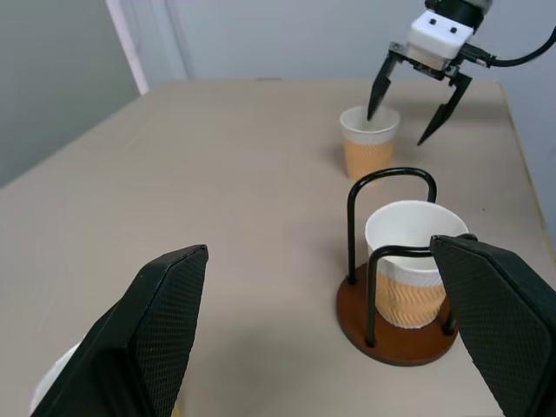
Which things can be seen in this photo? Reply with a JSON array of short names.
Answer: ["paper cups", "holder with a round brown base and black rails", "robot gripper", "black gripper fingers", "table", "cable", "wall"]
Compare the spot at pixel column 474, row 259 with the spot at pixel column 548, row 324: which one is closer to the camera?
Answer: The spot at pixel column 548, row 324.
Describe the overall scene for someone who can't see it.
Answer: A light-coloured table stands against plain walls, with white and tan paper cups on it, one of them in a holder with a round brown base and black rails. A second robot gripper reaches in over a cup at the far side. The black fingers of the camera's own gripper frame the view at the bottom.
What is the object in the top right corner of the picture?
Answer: It is a white and black robot gripper with two pointed dark fingers.
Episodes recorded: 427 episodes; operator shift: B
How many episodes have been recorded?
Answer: 427 episodes
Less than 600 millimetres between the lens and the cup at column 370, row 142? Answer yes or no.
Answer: Yes.
